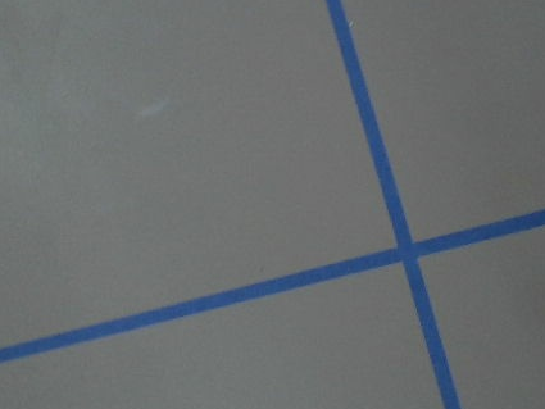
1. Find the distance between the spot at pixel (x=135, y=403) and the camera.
Close to 42.3 centimeters.
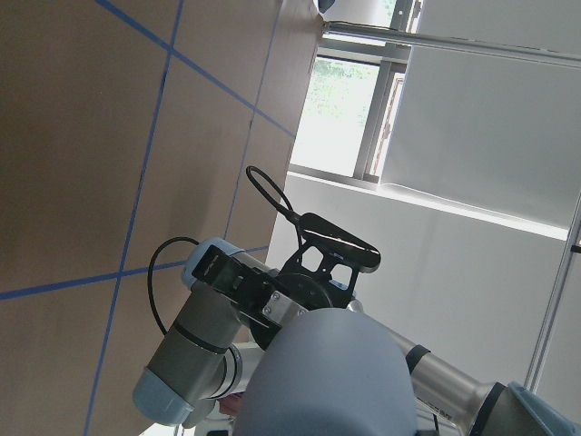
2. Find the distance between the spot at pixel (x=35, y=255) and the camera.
Close to 55.9 centimeters.
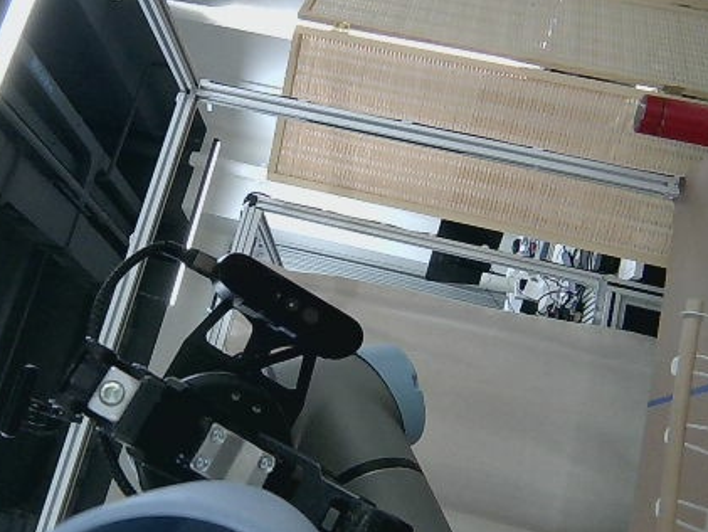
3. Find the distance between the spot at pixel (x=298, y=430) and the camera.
Close to 50.3 centimeters.
